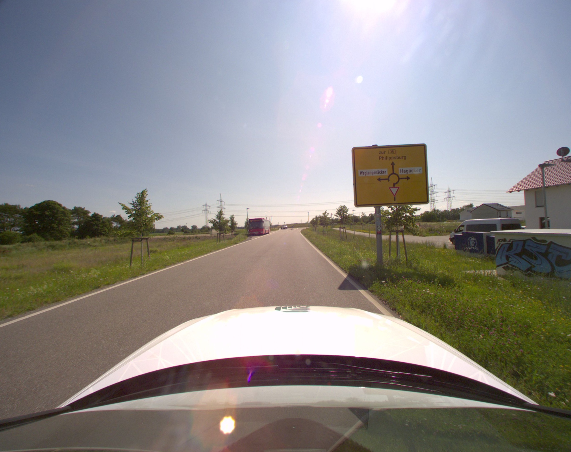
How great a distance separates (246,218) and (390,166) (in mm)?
45187

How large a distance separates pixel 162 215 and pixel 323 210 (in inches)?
1157

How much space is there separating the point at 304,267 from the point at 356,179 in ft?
13.6

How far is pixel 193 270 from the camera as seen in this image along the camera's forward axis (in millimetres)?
7517

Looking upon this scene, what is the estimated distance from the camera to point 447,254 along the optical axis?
512 inches

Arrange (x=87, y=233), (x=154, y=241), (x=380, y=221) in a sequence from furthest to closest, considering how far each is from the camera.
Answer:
(x=87, y=233) > (x=154, y=241) > (x=380, y=221)

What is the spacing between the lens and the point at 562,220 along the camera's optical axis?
1869 centimetres

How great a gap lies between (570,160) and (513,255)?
75.0 ft

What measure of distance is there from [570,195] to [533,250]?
18697 mm

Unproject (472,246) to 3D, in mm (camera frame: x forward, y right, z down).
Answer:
(12912, 11060, 1281)

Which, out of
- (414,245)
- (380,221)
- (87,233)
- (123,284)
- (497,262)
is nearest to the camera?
(123,284)

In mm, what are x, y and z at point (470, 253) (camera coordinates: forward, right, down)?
(12975, 10985, 1715)

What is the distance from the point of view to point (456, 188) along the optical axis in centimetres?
810

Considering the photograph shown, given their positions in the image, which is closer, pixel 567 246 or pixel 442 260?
pixel 567 246

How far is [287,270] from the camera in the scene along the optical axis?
7.24 meters

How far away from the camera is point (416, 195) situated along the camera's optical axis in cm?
865

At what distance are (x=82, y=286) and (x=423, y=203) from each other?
39.3ft

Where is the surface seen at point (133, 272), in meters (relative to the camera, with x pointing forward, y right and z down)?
(7.45, -5.45, 1.65)

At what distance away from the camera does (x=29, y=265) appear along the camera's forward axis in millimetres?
24661

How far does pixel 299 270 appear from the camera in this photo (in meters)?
7.28

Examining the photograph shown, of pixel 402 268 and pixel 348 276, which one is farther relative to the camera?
pixel 402 268

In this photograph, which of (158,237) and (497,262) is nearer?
(497,262)

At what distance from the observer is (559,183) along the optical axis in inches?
715
